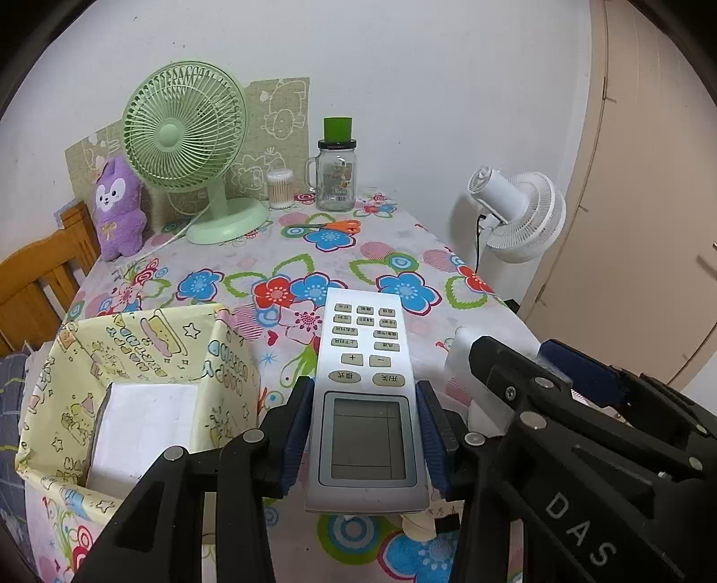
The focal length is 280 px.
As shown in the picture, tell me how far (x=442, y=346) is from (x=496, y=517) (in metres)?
0.245

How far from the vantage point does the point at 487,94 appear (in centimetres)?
52.8

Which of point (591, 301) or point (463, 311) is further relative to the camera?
point (591, 301)

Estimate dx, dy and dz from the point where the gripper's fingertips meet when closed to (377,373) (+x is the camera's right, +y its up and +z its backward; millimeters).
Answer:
(7, 9, 14)

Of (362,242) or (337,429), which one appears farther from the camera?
(362,242)

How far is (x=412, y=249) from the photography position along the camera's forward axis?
421 mm

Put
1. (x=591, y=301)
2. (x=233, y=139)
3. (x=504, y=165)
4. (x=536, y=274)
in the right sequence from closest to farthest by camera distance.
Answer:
(x=233, y=139)
(x=504, y=165)
(x=591, y=301)
(x=536, y=274)

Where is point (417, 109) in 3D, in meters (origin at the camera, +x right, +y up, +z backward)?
(0.138, 0.502, -0.531)

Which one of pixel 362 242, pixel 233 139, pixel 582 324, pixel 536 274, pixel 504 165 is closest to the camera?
pixel 233 139

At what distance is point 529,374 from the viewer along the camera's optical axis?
0.271 feet

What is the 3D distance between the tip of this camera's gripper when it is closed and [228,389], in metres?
0.086

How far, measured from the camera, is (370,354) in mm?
124

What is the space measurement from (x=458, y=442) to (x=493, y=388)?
28 millimetres

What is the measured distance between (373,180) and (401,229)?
0.256 m

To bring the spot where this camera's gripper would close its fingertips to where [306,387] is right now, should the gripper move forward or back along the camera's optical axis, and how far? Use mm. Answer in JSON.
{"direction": "back", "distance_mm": 24}

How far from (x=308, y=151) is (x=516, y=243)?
1.827 ft

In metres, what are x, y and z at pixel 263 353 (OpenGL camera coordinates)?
(-0.098, -0.040, -0.264)

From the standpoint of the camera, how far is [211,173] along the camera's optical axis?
1.094 ft

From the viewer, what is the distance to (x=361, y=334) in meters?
0.134

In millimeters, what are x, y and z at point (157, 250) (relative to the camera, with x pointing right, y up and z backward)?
(-391, 120, -413)

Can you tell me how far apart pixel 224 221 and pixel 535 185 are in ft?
2.493

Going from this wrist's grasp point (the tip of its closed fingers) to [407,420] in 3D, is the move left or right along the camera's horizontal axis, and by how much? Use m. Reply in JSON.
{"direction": "right", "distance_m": 0.018}

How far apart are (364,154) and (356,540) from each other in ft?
2.287

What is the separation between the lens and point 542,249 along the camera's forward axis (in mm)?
578

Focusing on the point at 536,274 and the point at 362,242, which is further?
the point at 536,274

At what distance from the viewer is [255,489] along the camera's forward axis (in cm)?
5.7

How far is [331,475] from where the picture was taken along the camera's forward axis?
8.3 cm
